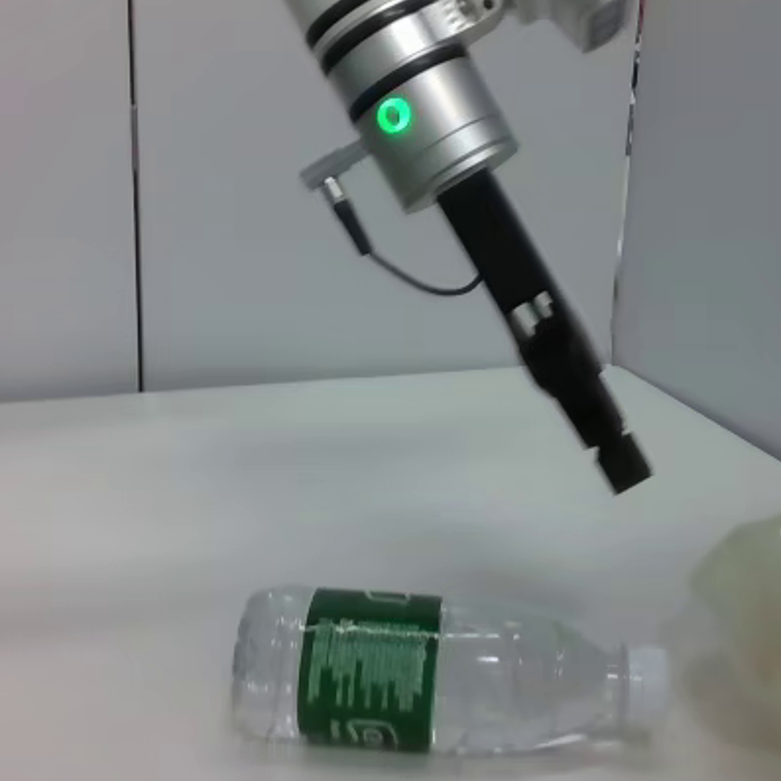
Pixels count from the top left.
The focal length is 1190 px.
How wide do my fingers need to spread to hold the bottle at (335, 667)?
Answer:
0.061 m
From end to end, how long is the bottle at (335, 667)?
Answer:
0.189 m
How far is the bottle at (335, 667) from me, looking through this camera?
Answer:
0.478 m
